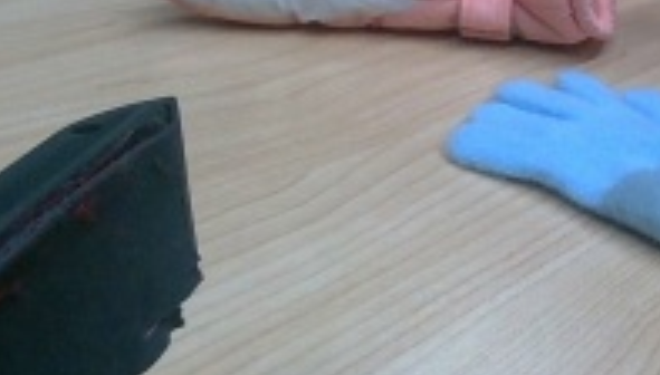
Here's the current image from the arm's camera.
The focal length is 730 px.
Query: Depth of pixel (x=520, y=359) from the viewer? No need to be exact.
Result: about 17 cm
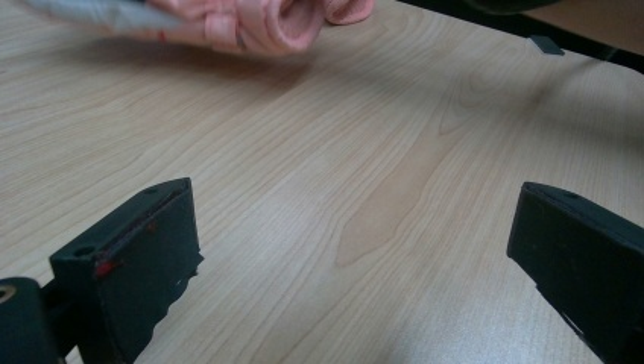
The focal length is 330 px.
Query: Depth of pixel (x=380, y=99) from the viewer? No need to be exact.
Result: about 25 cm
